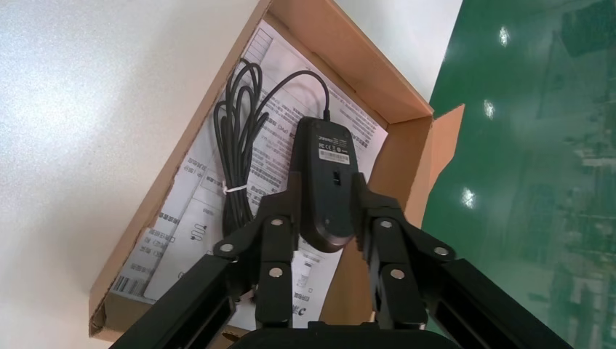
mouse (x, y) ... [326, 182]
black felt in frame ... NO
